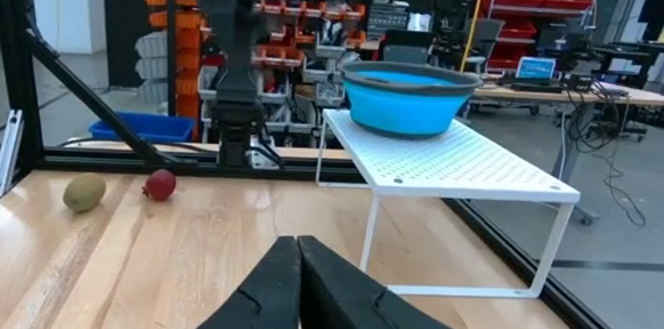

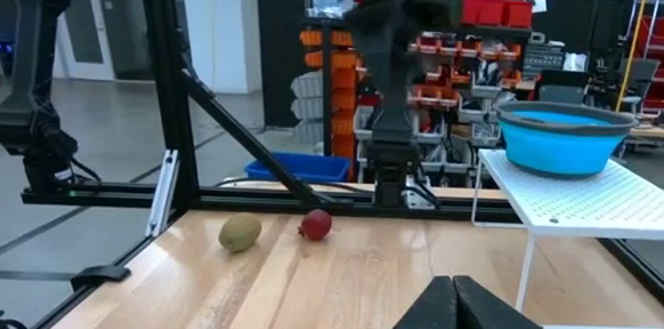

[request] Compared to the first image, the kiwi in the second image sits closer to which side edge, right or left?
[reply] Right
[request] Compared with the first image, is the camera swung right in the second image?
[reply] No
